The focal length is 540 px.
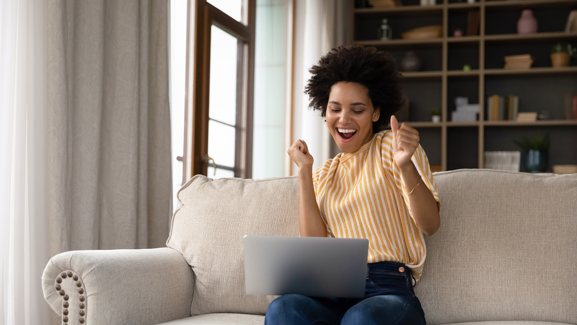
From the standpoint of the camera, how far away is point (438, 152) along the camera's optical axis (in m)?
4.66

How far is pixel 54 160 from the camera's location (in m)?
1.91

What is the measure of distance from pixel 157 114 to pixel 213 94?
2.32 ft

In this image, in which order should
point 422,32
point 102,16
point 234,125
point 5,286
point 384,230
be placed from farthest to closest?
point 422,32, point 234,125, point 102,16, point 5,286, point 384,230

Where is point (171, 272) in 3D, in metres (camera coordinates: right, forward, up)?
(-0.36, 1.64, -0.34)

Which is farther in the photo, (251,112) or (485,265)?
(251,112)

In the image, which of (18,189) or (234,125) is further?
(234,125)

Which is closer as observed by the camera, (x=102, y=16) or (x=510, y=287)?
(x=510, y=287)

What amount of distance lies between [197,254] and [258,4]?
2.43m

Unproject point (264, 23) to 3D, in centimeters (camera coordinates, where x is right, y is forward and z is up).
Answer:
(-17, 373, 97)

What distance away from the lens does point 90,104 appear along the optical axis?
2104 mm

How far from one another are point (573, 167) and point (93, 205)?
3516mm

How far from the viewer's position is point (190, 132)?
2.90 metres

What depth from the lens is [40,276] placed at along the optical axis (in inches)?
74.2

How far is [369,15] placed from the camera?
476 cm

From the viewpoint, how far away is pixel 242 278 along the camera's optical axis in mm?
1677

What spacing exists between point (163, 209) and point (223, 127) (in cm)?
91

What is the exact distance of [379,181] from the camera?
1.49 meters

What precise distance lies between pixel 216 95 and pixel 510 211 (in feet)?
6.54

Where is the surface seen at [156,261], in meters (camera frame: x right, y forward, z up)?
(-0.39, 1.60, -0.30)

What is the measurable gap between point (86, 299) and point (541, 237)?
127cm

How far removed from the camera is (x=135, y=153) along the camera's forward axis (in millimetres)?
2330

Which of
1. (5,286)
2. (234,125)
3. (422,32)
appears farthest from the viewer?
(422,32)
